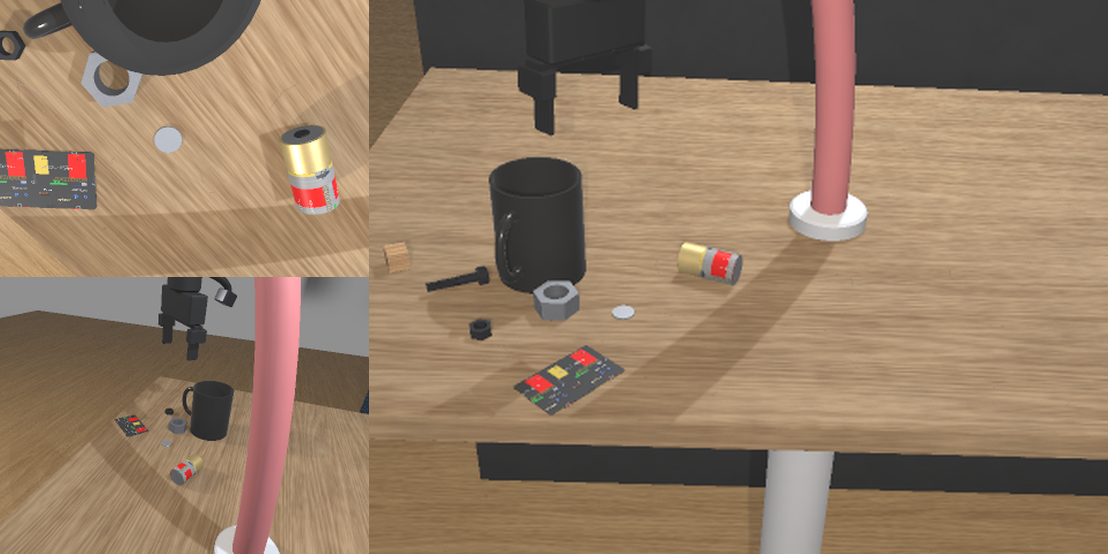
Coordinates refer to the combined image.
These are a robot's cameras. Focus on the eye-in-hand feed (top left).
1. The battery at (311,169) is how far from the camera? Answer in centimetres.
about 28.1 centimetres
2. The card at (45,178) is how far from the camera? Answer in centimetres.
about 31.4 centimetres
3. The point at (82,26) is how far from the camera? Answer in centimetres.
about 17.0 centimetres
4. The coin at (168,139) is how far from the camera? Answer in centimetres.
about 30.3 centimetres
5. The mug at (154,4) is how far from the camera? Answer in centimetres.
about 26.7 centimetres
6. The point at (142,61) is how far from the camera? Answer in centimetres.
about 18.9 centimetres
